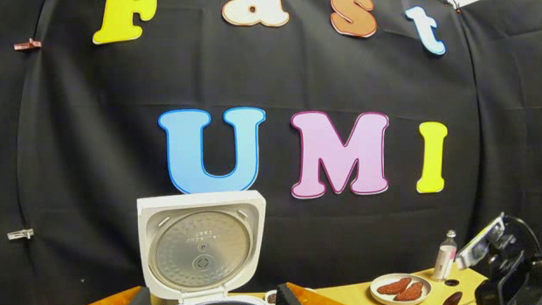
- How far is the point at (262, 140) from where the picture was taken? Answer in metres. Just the number.
= 0.872
- How far is the point at (20, 285) from where the picture was taken? Answer in metres. Just the number.
= 0.528
- How far is the point at (126, 236) from where the picture was taken? Answer in metres. Just the number.
= 0.774
- How far is the point at (415, 257) from where the picture was taken? Answer in metres. Just the number.
= 0.980
- How far is the point at (346, 41) from where the picture was taken? Answer in metres. Just the number.
= 0.943
